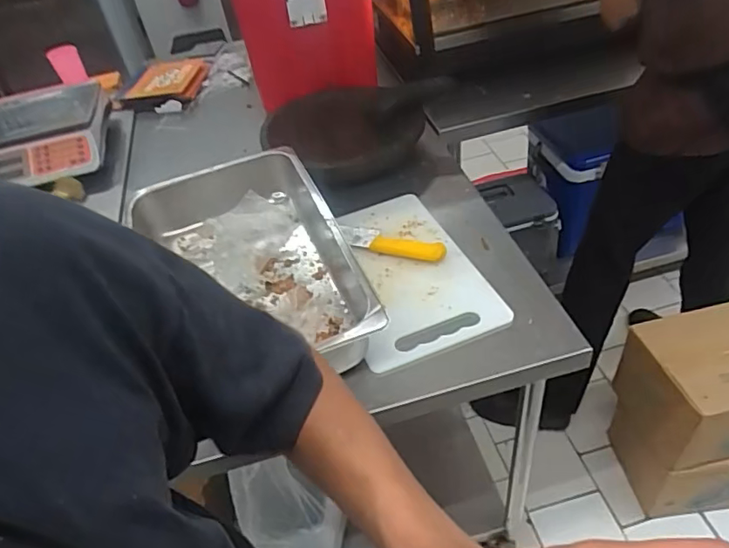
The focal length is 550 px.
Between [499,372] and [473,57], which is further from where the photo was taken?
[473,57]

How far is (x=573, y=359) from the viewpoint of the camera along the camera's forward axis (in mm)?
758

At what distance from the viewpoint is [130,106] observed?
1.368m

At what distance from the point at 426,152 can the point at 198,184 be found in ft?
1.502

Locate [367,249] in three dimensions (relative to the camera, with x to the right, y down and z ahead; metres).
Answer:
(0.005, -0.042, 0.932)

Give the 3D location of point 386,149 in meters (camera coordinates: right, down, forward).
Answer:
(0.042, -0.237, 1.052)

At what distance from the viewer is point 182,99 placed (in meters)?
1.344

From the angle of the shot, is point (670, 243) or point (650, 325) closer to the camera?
point (650, 325)

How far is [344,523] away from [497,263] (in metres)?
0.710

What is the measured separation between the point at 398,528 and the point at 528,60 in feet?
3.862

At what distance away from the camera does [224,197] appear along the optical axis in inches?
42.75

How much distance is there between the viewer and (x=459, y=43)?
1213mm

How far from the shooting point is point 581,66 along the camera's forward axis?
1.185 m

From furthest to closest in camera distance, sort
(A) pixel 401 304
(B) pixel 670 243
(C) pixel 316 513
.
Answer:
(B) pixel 670 243 → (C) pixel 316 513 → (A) pixel 401 304

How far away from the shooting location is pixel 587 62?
1.171 metres

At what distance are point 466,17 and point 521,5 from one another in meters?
0.124

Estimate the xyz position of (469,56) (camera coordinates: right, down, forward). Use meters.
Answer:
(0.238, -0.492, 1.245)

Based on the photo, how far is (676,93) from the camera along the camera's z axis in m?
0.917

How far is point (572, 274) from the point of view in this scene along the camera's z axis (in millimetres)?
1666

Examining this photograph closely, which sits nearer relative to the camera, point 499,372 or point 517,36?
point 499,372

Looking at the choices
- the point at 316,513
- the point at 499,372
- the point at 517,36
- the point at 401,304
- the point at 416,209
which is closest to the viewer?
the point at 499,372

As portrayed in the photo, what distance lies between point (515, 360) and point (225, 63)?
3.759ft

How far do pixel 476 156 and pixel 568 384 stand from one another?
3.802 ft
